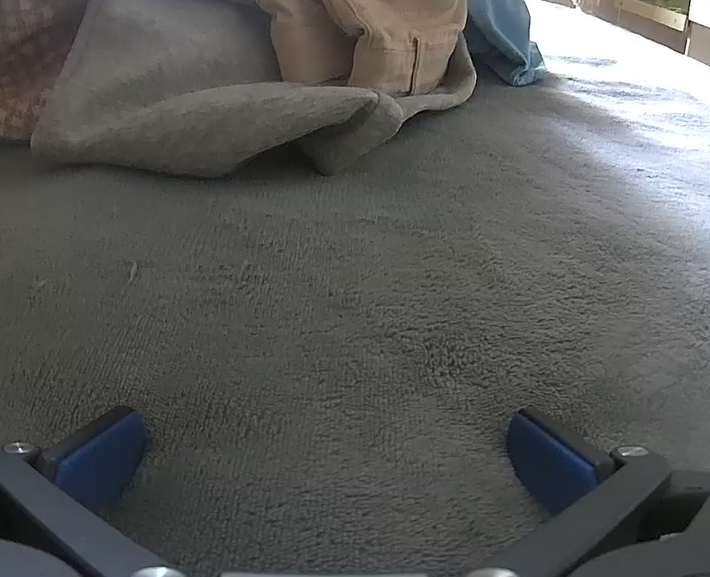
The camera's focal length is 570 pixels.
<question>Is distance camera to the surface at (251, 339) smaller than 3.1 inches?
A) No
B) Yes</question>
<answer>A)</answer>
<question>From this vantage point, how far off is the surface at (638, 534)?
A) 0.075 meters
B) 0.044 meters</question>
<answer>A)</answer>
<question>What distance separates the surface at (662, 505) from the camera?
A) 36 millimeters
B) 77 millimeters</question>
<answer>B)</answer>
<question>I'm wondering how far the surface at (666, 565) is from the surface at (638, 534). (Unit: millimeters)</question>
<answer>23 millimeters</answer>
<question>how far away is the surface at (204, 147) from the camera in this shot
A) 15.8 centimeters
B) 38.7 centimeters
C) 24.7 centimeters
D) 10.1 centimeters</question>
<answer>C)</answer>
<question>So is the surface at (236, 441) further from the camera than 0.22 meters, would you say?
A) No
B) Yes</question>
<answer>A)</answer>
